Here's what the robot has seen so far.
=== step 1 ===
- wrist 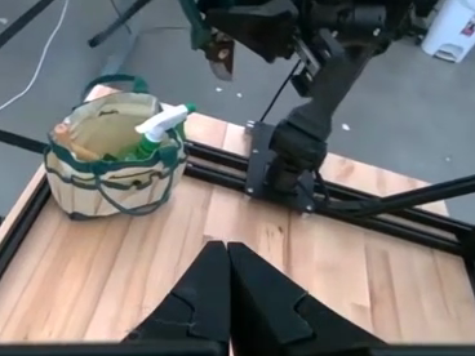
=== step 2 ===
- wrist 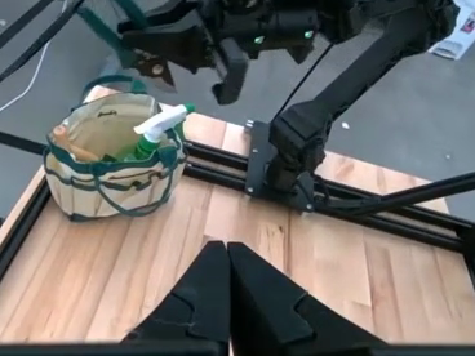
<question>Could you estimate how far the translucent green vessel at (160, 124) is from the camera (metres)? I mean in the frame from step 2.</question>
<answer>0.58 meters</answer>
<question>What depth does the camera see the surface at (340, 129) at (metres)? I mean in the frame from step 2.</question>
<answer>2.56 meters</answer>
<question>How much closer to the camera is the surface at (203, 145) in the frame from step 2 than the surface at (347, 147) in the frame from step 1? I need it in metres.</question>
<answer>1.69 meters</answer>
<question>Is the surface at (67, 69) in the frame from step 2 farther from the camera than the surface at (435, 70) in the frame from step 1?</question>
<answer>no</answer>
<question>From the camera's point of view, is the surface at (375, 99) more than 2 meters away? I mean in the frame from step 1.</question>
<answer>yes</answer>
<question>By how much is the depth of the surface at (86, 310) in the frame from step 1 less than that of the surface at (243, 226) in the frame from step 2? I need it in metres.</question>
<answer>0.18 meters</answer>
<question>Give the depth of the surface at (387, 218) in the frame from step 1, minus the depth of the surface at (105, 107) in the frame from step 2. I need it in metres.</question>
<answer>0.19 meters</answer>
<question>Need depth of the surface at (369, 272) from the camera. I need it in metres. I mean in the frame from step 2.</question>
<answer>0.71 meters</answer>
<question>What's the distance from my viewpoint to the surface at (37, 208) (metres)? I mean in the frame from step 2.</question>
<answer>0.60 meters</answer>
